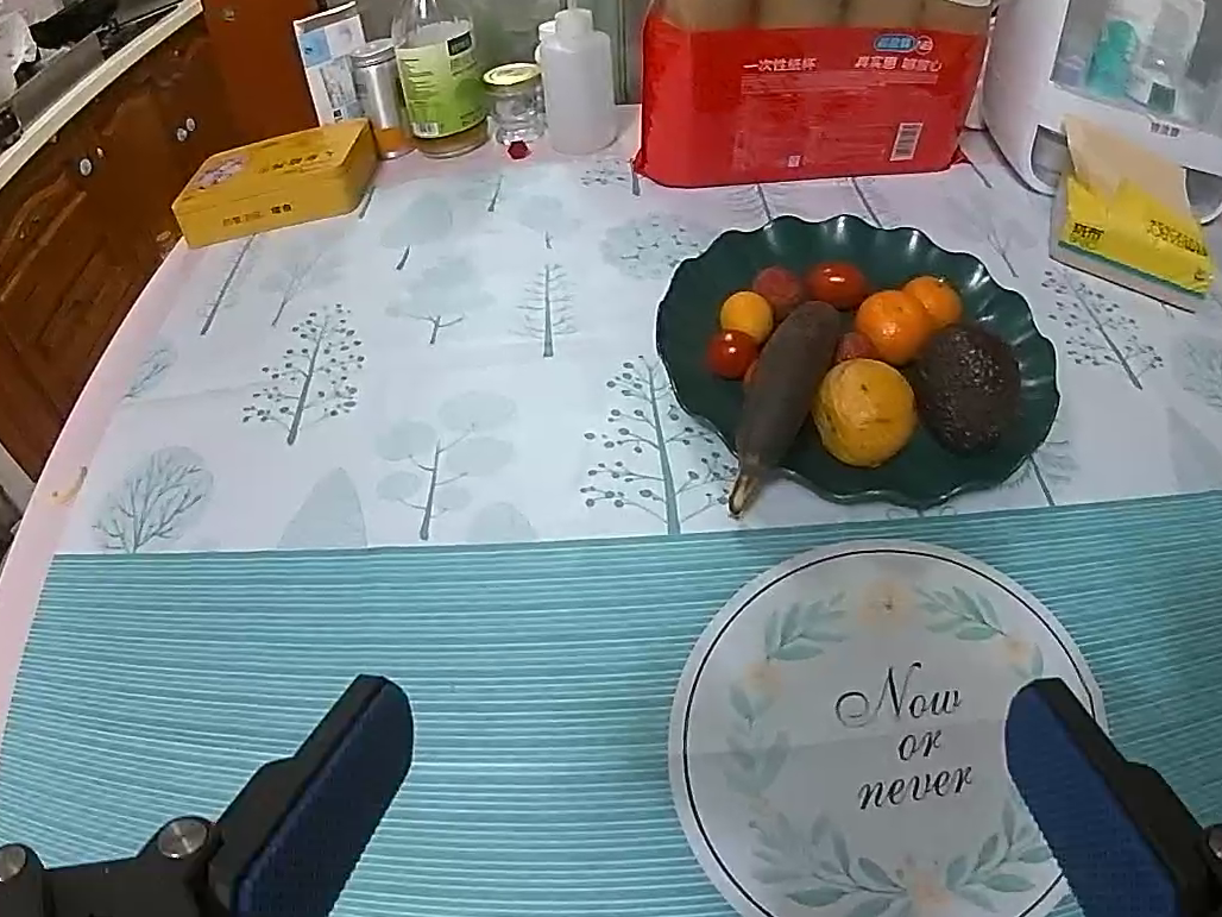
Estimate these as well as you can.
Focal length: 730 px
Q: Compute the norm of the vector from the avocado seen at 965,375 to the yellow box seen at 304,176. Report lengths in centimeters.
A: about 53.0 centimeters
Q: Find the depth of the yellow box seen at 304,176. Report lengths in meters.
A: about 0.509 meters
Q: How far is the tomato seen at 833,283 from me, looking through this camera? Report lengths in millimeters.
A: about 438 millimeters
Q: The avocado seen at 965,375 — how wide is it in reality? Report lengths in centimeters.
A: about 6.2 centimeters
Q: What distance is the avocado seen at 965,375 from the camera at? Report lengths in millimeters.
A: about 357 millimeters
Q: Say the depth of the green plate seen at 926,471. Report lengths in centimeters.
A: about 37.3 centimeters
